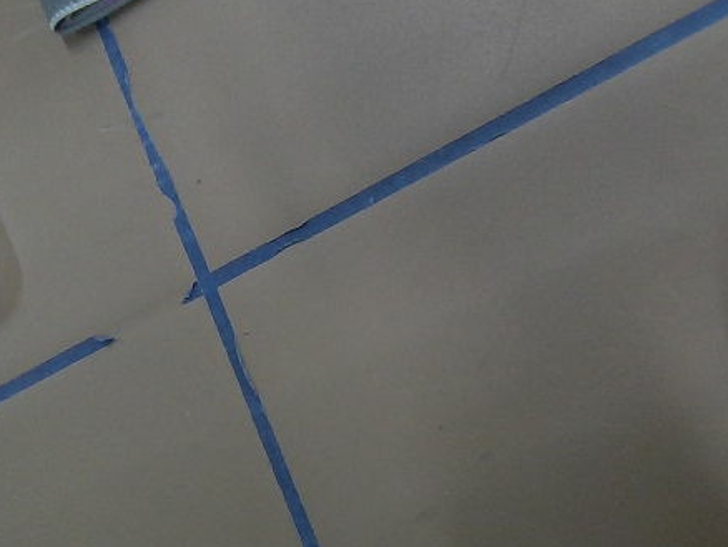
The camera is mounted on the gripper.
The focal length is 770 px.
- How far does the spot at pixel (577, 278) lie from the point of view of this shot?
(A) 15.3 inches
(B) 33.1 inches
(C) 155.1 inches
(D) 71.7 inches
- (A)
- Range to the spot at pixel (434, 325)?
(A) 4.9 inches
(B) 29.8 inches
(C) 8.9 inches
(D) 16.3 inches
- (D)
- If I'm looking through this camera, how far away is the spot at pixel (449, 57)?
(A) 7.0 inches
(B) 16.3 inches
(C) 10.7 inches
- (B)
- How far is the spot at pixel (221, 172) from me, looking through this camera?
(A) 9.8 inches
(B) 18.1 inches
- (B)
